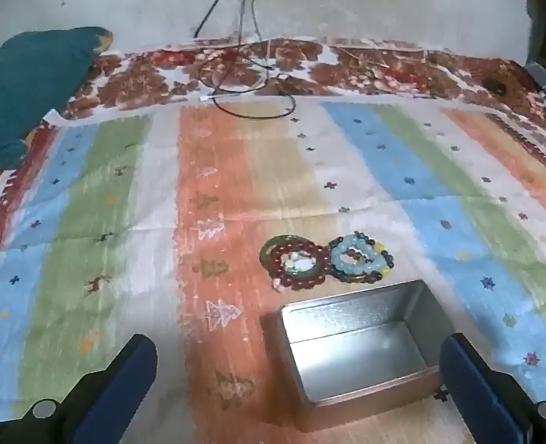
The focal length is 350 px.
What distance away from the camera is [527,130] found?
824mm

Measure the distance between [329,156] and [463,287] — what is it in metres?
0.320

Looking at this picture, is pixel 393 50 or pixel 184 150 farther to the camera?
pixel 393 50

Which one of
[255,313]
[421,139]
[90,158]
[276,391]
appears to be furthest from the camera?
[421,139]

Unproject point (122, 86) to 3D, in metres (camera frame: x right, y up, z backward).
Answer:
(-0.401, 0.360, -0.811)

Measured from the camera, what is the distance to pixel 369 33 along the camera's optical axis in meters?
1.027

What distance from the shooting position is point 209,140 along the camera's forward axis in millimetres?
614

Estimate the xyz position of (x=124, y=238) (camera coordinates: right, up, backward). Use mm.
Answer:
(-191, -20, -417)

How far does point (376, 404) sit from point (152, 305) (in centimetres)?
23.9

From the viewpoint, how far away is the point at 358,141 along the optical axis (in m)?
0.643

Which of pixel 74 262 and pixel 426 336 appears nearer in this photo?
pixel 426 336

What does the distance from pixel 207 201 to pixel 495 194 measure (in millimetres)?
499

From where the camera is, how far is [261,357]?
30.3 centimetres

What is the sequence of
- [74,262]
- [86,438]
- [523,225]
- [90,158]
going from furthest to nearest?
[90,158] > [523,225] > [74,262] > [86,438]

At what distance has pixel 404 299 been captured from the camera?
310 mm

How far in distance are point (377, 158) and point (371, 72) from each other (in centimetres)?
48.6

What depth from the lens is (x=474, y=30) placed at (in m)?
1.023

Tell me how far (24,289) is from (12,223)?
16.1 centimetres

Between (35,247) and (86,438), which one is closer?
(86,438)

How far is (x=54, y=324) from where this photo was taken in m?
0.313

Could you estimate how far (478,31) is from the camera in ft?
3.354

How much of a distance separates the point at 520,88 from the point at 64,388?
1.430 m

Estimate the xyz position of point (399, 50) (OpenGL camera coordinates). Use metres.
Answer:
(0.419, 0.595, -1.031)
